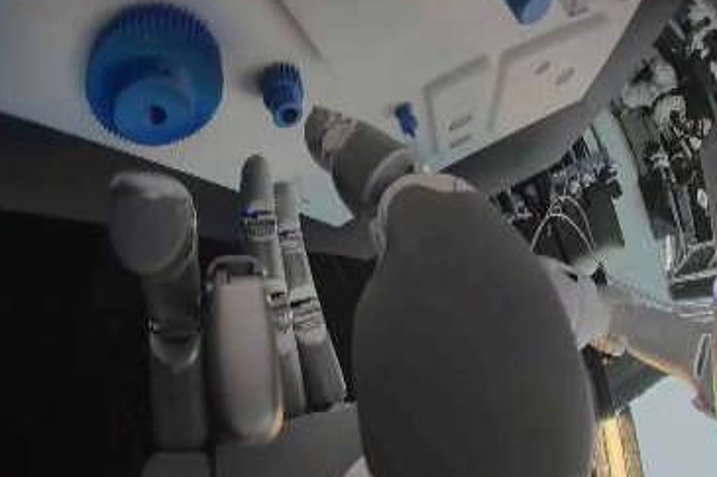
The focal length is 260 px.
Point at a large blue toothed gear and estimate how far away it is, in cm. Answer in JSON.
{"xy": [154, 73], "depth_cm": 7.2}
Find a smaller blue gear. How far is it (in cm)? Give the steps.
Position in the image: (281, 85)
Edges: (280, 63), (280, 126)
Apparent size = 126 - 63 = 63 px
Physical size ≈ 2.7 cm
Depth = focal length · physical size / apparent size = 260 · 2.7 / 63 = 11.1 cm
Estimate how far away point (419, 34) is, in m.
0.13
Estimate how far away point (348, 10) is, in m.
0.10
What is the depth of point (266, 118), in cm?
15.1
